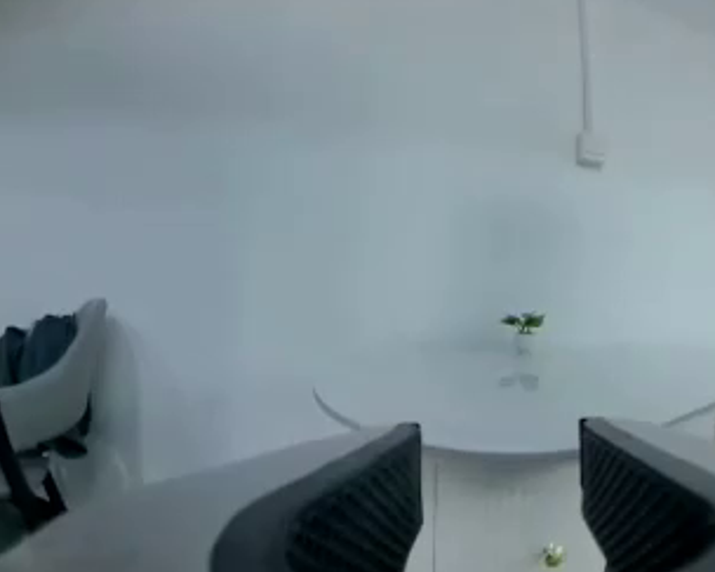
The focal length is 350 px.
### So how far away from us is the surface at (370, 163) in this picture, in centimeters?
93.9 cm.

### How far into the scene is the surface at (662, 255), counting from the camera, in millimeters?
836 mm.

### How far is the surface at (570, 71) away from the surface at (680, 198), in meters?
0.597 m.

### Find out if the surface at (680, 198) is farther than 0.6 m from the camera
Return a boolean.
True

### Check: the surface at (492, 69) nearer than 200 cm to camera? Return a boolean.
True

